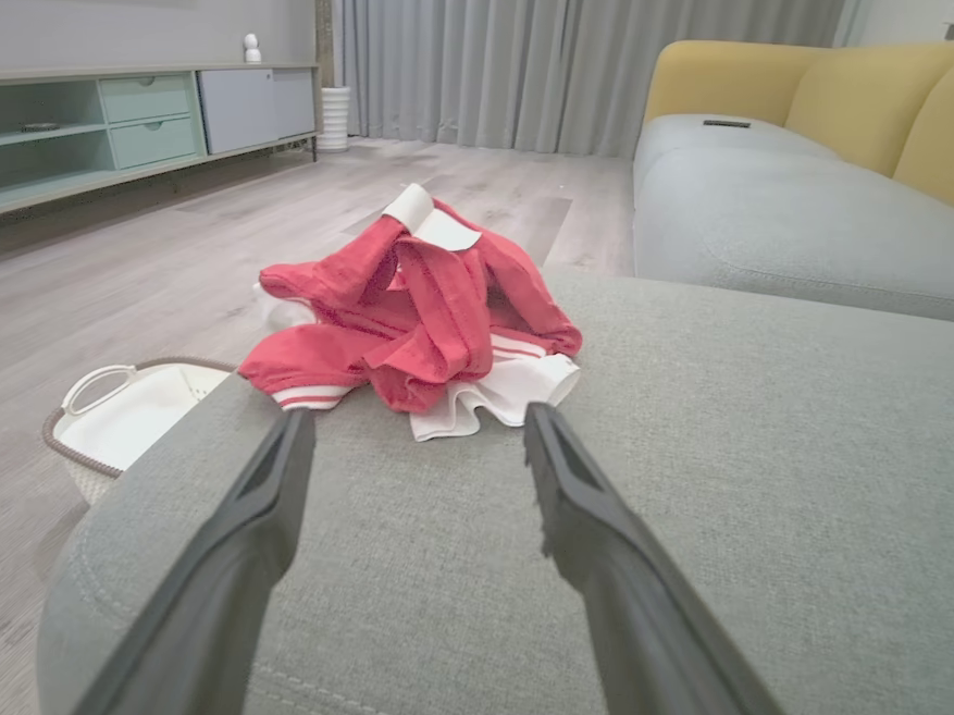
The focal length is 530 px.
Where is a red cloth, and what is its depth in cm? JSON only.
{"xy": [380, 304], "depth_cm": 34.0}
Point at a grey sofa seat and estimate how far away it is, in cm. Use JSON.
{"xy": [854, 453], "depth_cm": 27.9}
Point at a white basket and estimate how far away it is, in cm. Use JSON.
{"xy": [99, 434], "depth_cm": 70.8}
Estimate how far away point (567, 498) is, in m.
0.079
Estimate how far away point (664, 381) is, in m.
0.337
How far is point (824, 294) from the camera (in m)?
0.653
